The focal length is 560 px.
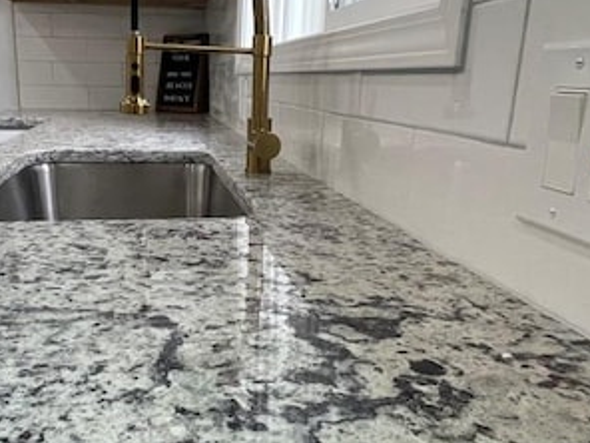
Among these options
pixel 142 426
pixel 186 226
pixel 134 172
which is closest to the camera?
pixel 142 426

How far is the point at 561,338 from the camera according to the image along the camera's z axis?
441 millimetres

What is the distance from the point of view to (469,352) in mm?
410

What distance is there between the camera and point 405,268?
586 millimetres

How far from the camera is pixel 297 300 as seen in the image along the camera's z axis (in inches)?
19.0

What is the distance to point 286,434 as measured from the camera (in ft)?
0.96

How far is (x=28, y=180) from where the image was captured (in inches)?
45.2

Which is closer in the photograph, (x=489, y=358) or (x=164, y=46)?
(x=489, y=358)

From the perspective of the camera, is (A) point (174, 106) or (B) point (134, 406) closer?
(B) point (134, 406)

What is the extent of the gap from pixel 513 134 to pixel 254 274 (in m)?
0.26

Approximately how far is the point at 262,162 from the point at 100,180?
0.44m

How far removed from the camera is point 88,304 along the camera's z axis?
17.3 inches

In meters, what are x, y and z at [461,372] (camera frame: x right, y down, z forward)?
(0.11, 0.10, 0.38)

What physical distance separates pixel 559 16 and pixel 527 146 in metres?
0.10

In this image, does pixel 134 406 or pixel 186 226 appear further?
pixel 186 226

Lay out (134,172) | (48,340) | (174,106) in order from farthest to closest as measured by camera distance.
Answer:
(174,106), (134,172), (48,340)

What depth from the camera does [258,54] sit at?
104 centimetres

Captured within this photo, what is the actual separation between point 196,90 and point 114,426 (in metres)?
2.45

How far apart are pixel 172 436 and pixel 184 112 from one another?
246 cm

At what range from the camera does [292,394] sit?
13.1 inches

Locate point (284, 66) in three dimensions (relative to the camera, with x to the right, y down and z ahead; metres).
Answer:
(-0.03, -0.34, 1.25)

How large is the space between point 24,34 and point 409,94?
2.67 meters

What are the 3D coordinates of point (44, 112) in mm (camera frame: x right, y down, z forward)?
(-1241, -534, 2662)
